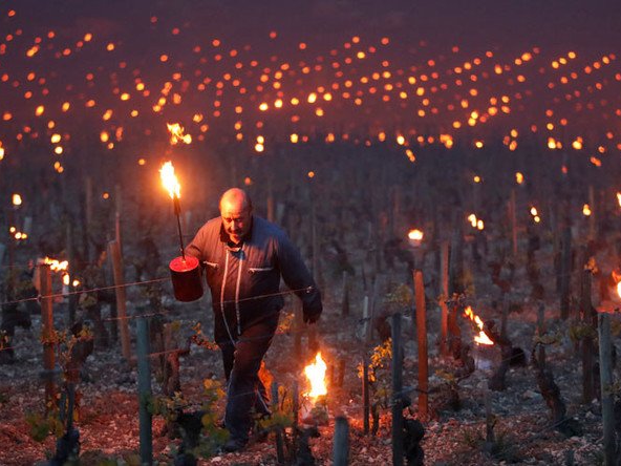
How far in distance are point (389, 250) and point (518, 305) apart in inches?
230

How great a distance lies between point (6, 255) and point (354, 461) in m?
17.6

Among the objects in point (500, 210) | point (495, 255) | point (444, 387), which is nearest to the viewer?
point (444, 387)

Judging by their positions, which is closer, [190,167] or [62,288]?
[62,288]

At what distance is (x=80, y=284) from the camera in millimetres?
13406

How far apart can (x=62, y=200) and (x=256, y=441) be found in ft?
90.8

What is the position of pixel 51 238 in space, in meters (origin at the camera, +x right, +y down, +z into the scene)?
(-9.08, 0.20, 26.28)

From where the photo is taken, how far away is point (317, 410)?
25.3 ft

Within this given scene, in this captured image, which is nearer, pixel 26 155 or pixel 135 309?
pixel 135 309

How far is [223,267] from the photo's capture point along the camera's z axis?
7122mm

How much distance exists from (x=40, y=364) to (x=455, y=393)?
245 inches

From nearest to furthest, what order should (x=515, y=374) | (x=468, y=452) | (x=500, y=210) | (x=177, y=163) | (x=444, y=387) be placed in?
(x=468, y=452) < (x=444, y=387) < (x=515, y=374) < (x=500, y=210) < (x=177, y=163)

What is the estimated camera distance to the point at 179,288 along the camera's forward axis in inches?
270

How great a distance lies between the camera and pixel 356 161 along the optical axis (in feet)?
185

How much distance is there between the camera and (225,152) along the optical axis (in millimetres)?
53360

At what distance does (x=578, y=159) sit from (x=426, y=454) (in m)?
49.1

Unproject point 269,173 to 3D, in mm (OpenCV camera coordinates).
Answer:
(-2283, -3264, 41463)

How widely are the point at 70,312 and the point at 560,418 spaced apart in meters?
7.63

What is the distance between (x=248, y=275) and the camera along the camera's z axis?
7.05 metres

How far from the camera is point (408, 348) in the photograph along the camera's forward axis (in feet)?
40.4

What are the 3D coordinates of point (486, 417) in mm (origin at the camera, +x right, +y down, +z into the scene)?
(1806, 1893, 7787)

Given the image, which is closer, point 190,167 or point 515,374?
point 515,374

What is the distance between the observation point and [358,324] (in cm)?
1380
